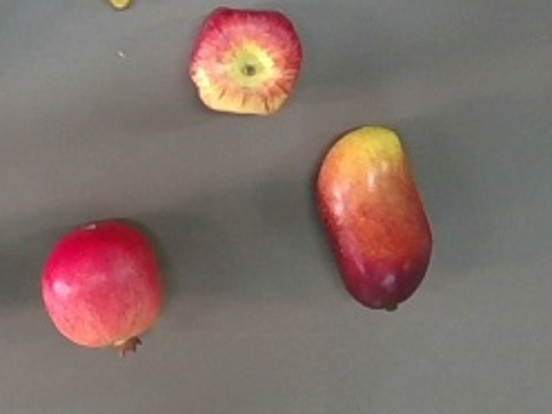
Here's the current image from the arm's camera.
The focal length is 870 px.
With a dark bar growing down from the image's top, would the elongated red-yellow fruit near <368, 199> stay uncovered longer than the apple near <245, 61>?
Yes
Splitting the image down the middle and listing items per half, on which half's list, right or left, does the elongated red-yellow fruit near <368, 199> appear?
Right
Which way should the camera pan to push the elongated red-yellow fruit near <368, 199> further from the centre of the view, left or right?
Left
